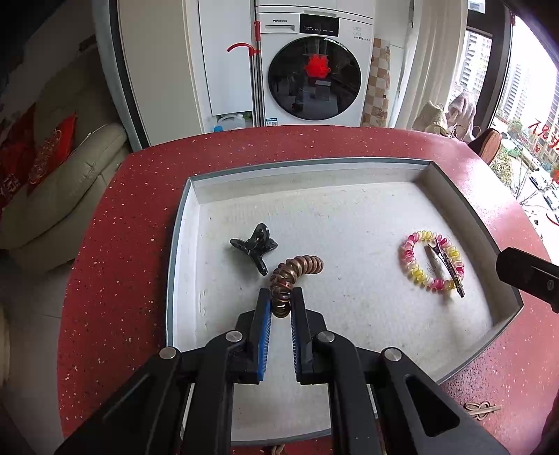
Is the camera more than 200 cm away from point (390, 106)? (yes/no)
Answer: No
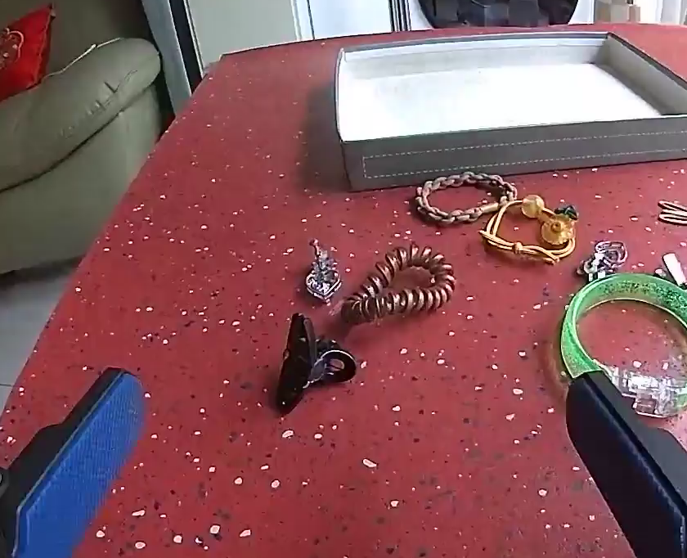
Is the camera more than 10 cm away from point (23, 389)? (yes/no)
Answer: Yes
